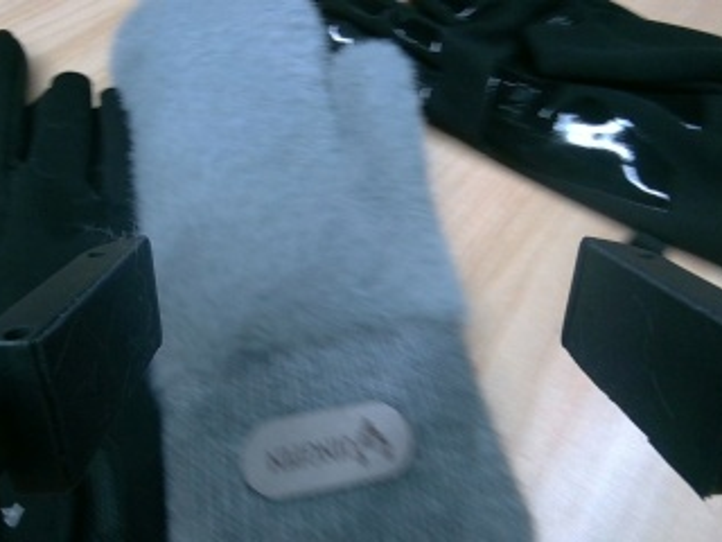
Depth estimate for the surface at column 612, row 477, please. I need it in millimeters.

140 mm

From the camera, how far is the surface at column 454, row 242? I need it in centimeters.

16.9 cm

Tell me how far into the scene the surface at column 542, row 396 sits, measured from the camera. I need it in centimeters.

14.8 cm

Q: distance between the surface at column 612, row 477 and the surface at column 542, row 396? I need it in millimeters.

27 mm

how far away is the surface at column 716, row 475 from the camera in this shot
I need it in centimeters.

7.0 cm

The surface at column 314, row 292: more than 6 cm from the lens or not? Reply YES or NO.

YES

